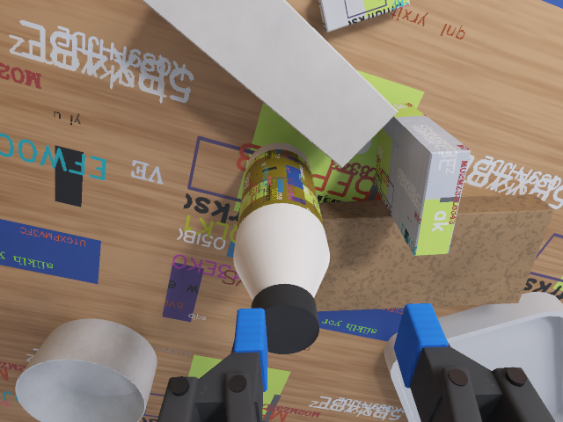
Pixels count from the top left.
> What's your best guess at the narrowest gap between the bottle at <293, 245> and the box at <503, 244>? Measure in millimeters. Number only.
7
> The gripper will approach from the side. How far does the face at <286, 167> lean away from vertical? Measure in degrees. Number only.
0
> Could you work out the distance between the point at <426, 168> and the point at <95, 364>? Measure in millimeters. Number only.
391
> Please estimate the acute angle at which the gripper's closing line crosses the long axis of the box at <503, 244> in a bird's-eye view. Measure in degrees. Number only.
0
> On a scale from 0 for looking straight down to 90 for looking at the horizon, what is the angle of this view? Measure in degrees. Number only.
30
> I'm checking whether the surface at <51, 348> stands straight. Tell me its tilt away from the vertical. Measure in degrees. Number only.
2
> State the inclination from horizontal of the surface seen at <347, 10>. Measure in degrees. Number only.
0
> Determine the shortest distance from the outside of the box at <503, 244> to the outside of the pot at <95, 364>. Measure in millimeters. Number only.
172
